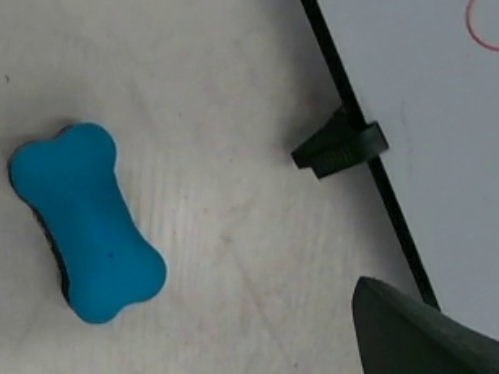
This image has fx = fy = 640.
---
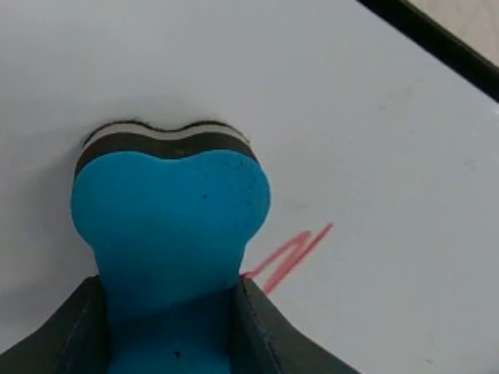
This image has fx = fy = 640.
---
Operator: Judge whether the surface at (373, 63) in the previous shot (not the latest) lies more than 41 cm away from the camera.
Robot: no
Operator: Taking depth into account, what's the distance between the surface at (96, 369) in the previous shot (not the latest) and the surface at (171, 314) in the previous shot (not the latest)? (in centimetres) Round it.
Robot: 4 cm
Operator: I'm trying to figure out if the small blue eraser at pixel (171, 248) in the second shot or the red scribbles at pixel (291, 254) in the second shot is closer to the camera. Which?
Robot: The small blue eraser, it seems.
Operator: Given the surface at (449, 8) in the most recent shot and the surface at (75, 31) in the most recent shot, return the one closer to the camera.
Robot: The surface at (75, 31) in the most recent shot, by the look of it.
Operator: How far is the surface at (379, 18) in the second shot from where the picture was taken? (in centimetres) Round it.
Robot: Somewhere near 14 cm.
